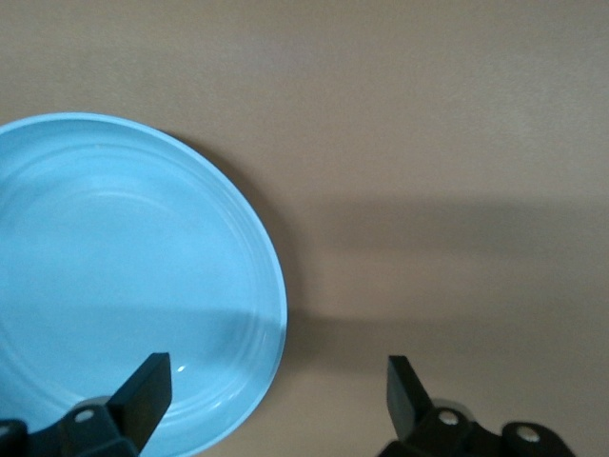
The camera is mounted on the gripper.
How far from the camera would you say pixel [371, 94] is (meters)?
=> The depth is 0.189 meters.
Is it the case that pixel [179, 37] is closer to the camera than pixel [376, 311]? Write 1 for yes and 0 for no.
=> 1
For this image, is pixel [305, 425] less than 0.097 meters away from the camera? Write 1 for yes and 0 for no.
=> 0
